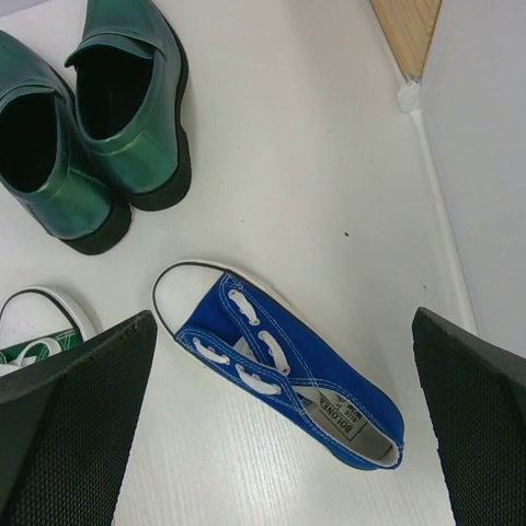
**Gripper's leading side when heading for the green white-toed sneaker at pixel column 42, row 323, camera view: left or right?**
Left.

**Looking from the camera, should the label 'the green white-toed sneaker is on the left of the shoe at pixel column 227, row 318' be rejected?**
No.

